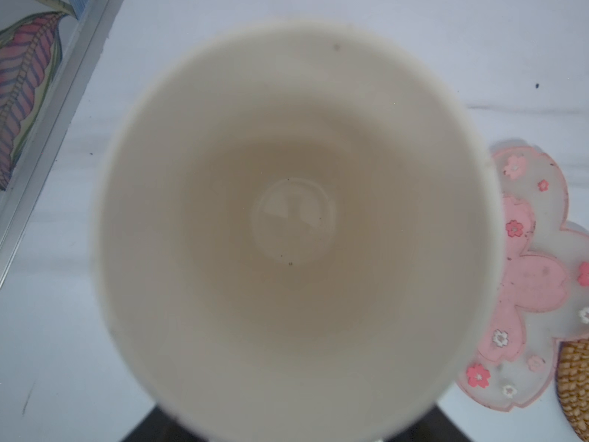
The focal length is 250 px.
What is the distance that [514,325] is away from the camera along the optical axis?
0.160 m

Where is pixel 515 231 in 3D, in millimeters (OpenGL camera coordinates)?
(140, -6, -157)

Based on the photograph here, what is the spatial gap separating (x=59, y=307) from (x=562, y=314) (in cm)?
31.8

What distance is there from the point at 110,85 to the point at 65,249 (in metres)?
0.098

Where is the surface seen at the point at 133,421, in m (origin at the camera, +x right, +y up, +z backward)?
(-0.102, -0.118, -0.162)

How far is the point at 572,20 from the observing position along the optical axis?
15.4cm

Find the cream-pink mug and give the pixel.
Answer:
(291, 229)

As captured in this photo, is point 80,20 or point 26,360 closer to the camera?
point 26,360

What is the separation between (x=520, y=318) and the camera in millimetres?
160

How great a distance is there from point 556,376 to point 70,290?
31.5 cm

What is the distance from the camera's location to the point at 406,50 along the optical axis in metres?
0.153

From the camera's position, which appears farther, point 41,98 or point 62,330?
point 41,98

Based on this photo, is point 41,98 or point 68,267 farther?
point 41,98

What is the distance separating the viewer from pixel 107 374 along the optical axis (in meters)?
0.161

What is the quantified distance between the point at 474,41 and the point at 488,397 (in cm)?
21.2

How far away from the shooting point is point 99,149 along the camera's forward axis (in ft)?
0.504

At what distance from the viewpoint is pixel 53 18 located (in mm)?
180

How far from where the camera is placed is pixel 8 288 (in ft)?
0.517
